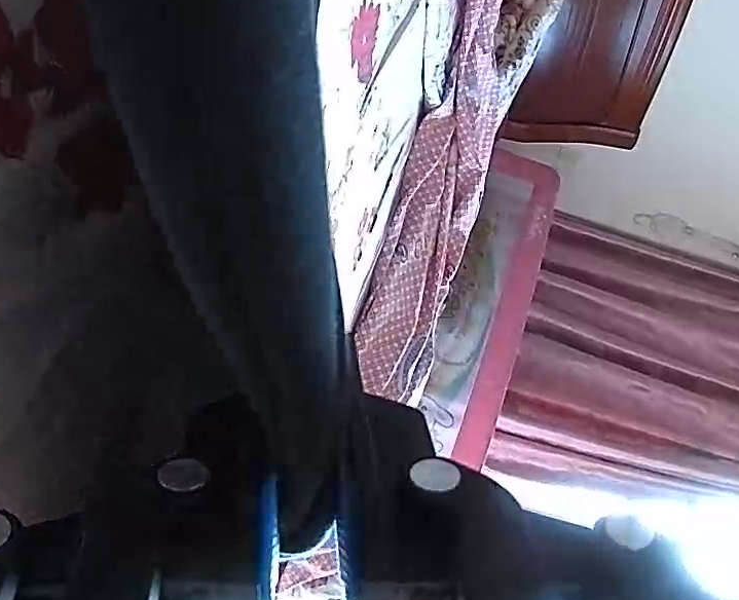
Distance of the mauve curtain @ (x=659, y=364) from camera < 1 m? No.
camera distance: point (x=370, y=57) less than point (x=433, y=223)? Yes.
I want to know how far point (x=433, y=223) is from the mauve curtain @ (x=659, y=364). No need to be exact. Answer in a sentence. The vector from point (x=433, y=223) to the mauve curtain @ (x=659, y=364) has a length of 1.8 m.
Tell me the distance from the camera to point (x=550, y=316). No need to be exact. Answer in a sentence. Point (x=550, y=316) lies at roughly 2.6 m from the camera.
